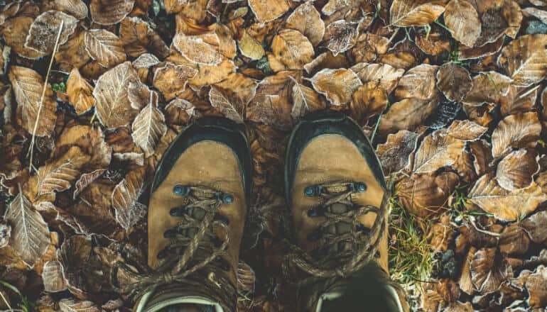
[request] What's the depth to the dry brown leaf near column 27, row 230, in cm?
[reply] 73.6 centimetres
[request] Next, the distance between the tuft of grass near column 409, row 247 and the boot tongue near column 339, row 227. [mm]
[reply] 99 millimetres
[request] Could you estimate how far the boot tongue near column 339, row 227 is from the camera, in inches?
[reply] 28.9 inches
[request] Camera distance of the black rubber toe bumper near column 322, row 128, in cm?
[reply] 75.5 centimetres
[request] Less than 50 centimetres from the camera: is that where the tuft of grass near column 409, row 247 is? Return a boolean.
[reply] false
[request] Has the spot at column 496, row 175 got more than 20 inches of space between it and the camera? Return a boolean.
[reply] true
